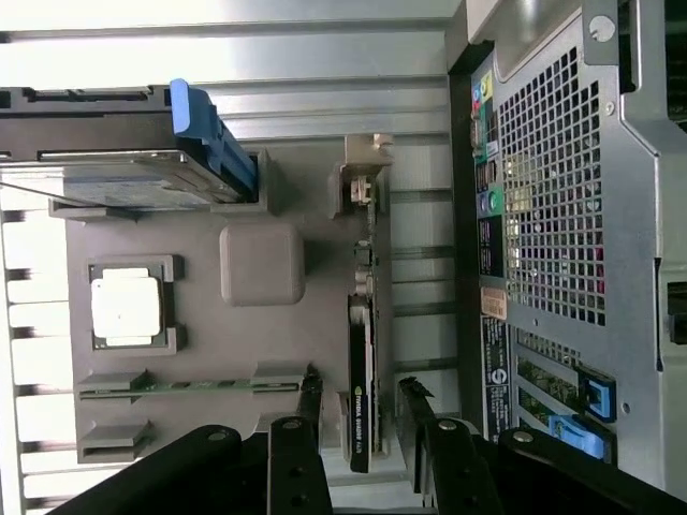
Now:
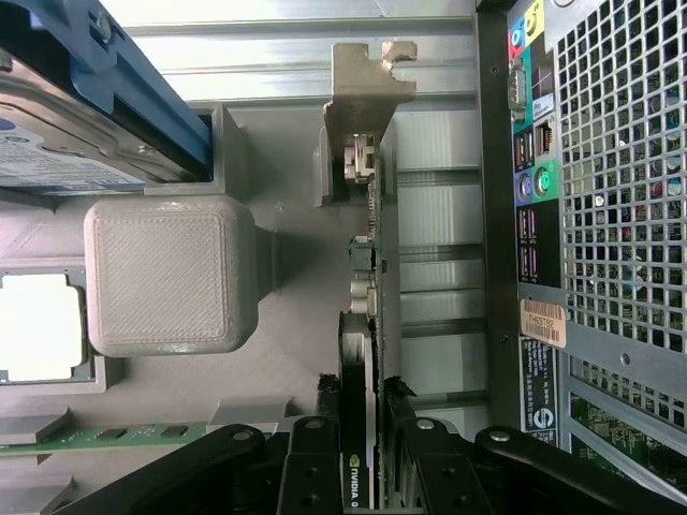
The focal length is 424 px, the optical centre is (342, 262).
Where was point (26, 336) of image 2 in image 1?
[120, 313]
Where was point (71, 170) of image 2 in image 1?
[168, 197]
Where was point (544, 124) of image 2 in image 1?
[493, 161]
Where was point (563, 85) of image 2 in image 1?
[503, 136]
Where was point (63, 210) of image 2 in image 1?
[143, 221]
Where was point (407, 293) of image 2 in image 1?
[397, 283]
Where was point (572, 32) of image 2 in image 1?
[507, 101]
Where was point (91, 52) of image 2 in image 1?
[217, 146]
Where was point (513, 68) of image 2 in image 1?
[474, 117]
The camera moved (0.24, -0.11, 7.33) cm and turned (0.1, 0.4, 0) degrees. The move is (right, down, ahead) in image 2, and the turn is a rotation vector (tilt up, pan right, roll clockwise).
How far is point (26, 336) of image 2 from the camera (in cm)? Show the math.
In image 1: (120, 313)
Lens distortion: small
Without the rotation = (120, 313) rotated by (-0.1, -0.4, 0) degrees = (116, 314)
Disparity in x = 116 − 26 = 90 px
Pixels from centre = 116 − 342 = -226 px
Depth = (focal length × move right − pixels from centre × move ahead) / disparity = (424 × 0.24 − (-226) × 7.33) / 90 = (101.76 − (-1656.58)) / 90 = 1758.34 / 90 = 19.5 cm
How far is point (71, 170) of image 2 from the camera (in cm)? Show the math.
In image 1: (168, 197)
Lens distortion: small
Without the rotation = (168, 197) rotated by (-0.1, -0.4, 0) degrees = (165, 198)
Disparity in x = 165 − 71 = 94 px
Pixels from centre = 165 − 342 = -177 px
Depth = (focal length × move right − pixels from centre × move ahead) / disparity = (424 × 0.24 − (-177) × 7.33) / 94 = (101.76 − (-1297.41)) / 94 = 1399.17 / 94 = 14.9 cm
